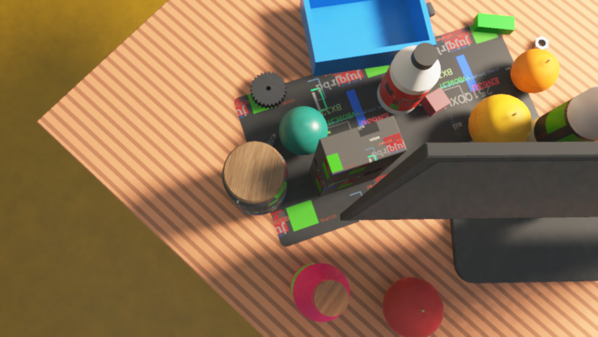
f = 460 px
1. what's the real distance the box at (356, 156) to the monitor at (500, 194)
Give it in cm.
~15.9 cm
2. Estimate how far the bottle at (324, 293) lies from the gear at (266, 85) in the physical scene. Give it in cm.
~35.4 cm
3. The spot at (526, 67) or the monitor at (500, 194): which one is nearer the camera?
the monitor at (500, 194)
4. Distance of the spot at (561, 96) relative to the spot at (248, 82), in cm?
~47.0 cm
5. quick q: the box at (356, 156) farther from cam than the bottle at (324, 293)?
yes
6. What's the range from the camera to the gear at (266, 85), in cm?
~66.0 cm
